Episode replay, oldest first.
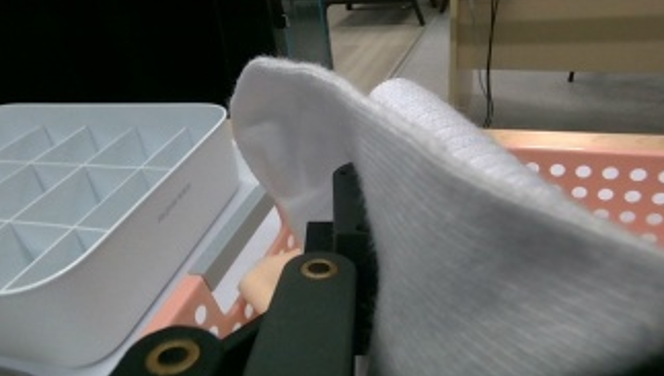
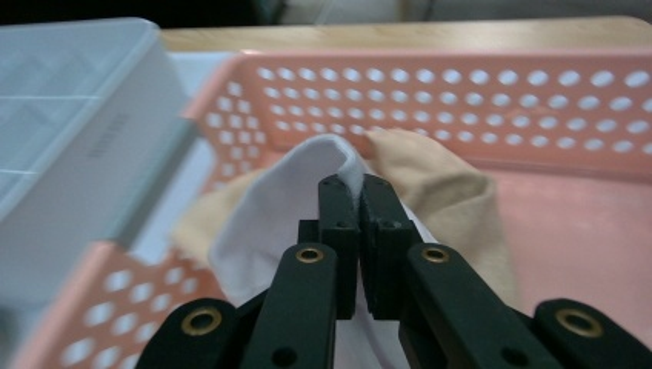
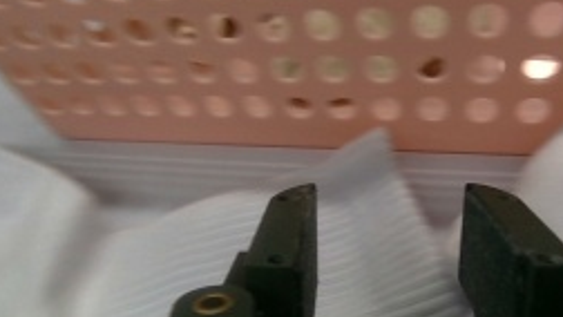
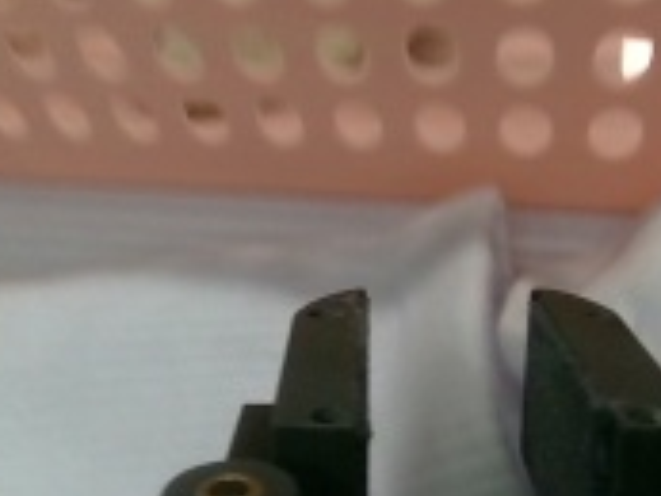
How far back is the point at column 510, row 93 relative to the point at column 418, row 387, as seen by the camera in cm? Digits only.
2.2
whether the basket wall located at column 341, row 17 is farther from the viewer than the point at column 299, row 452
yes
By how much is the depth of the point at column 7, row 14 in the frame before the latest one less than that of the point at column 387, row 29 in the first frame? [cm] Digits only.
296.7
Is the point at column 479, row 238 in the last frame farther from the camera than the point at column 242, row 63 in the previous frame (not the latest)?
no
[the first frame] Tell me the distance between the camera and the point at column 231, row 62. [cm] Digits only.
147.0
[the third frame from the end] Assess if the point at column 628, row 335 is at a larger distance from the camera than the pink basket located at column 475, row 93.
no
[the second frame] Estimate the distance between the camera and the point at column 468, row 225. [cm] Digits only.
17.0
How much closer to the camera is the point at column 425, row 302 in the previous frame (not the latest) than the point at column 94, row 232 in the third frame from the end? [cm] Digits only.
11.9
